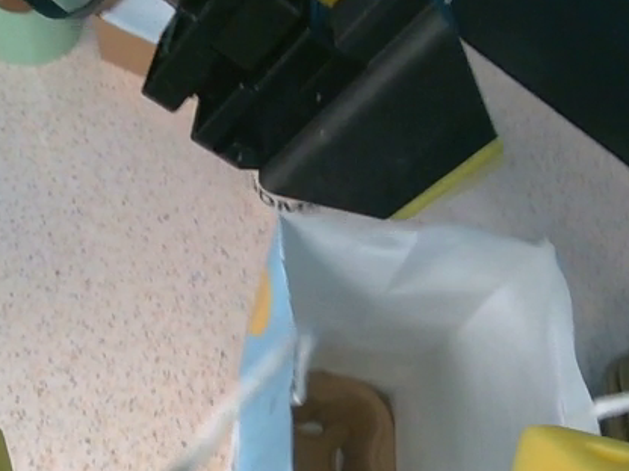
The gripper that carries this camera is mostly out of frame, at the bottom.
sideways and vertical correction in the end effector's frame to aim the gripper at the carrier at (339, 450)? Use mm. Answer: 63 mm right, then 265 mm down.
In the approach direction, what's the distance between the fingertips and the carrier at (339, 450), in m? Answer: 0.256 m.
